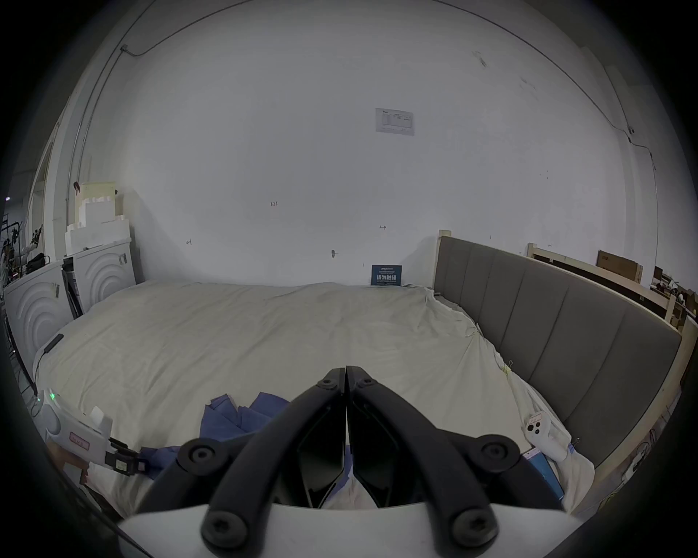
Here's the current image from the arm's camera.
What's farther from the viewpoint: the spot at pixel (231,367) or the spot at pixel (323,137)?
[A] the spot at pixel (231,367)
[B] the spot at pixel (323,137)
B
Say which is nearer to the lens: the spot at pixel (174,350) or the spot at pixel (371,112).
[A] the spot at pixel (371,112)
[B] the spot at pixel (174,350)
B
Looking at this photo, would you say the spot at pixel (376,129) is nearer to the camera than the spot at pixel (498,279)?
[A] No
[B] Yes
A
How far is the spot at pixel (521,271) from where the picture was taken?
[A] 0.449 m
[B] 0.255 m
[C] 0.791 m
[D] 1.394 m
A
Distance from the spot at pixel (323,137) to the spot at pixel (231,367)?
[A] 5.414 m
[B] 1.143 m
[C] 2.488 m
[D] 11.782 m
B
How far apart, point to point, are the spot at pixel (498,279) and the spot at pixel (376,129)?
[A] 0.983 m
[B] 1.685 m
[C] 2.888 m
A
What's the 3D distance the spot at pixel (371,112) to the spot at pixel (174,350)?
[A] 1.418 m
[B] 2.652 m
A
